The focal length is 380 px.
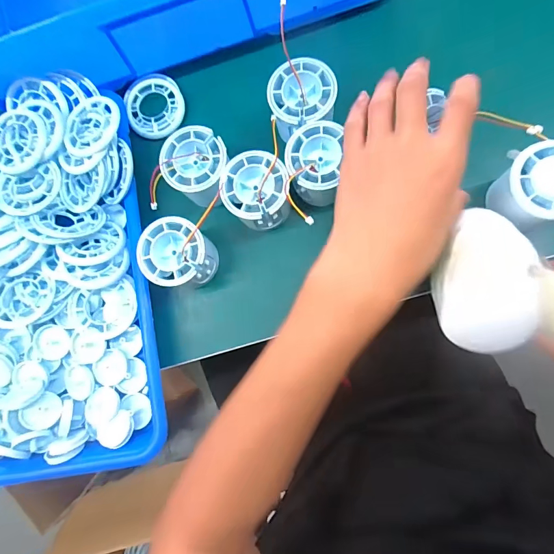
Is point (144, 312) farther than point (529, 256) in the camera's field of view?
Yes

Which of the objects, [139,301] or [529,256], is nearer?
[529,256]

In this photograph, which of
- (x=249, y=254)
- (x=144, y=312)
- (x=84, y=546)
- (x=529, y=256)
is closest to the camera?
(x=529, y=256)

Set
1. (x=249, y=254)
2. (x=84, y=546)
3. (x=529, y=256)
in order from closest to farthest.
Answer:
1. (x=529, y=256)
2. (x=249, y=254)
3. (x=84, y=546)

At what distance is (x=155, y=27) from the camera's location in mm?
335

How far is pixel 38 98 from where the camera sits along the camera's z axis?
34.5 cm

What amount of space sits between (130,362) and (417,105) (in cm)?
30.5

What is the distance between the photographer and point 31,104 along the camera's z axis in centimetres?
34.1

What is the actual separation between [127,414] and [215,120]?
0.909 feet

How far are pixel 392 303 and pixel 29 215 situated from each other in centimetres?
29.9

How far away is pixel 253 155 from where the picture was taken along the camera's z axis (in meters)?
0.303

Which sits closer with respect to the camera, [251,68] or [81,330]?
[81,330]

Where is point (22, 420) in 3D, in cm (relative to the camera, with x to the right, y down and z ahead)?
(-21.3, 12.1, 32.1)

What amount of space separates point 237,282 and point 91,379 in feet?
0.505

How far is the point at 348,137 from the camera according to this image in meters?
0.271

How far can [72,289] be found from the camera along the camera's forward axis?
0.332 metres

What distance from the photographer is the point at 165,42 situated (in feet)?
1.149

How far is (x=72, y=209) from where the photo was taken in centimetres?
34.6

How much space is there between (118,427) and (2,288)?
0.509 feet

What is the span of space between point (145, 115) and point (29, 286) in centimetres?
19.1

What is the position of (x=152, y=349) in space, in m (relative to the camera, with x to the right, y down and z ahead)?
(-0.105, 0.061, 0.321)

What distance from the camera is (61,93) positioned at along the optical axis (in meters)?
0.339

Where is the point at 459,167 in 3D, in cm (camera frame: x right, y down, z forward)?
(11.3, -6.8, 23.7)
